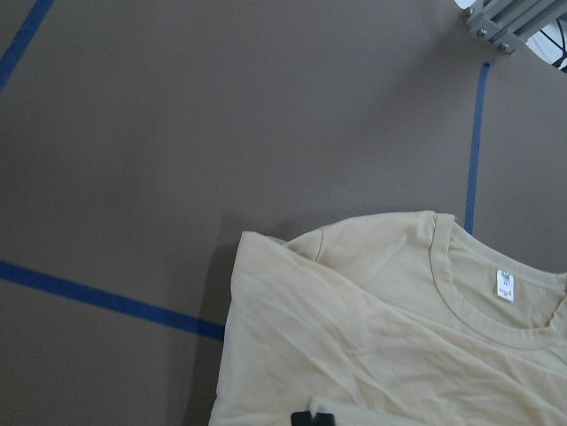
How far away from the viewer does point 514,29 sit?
441 mm
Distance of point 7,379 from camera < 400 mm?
yep
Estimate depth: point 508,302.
378 mm
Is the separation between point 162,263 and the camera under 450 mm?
yep
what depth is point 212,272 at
295 mm
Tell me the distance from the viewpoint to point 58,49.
296 mm
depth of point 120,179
289 mm
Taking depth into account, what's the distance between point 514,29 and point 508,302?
289 mm
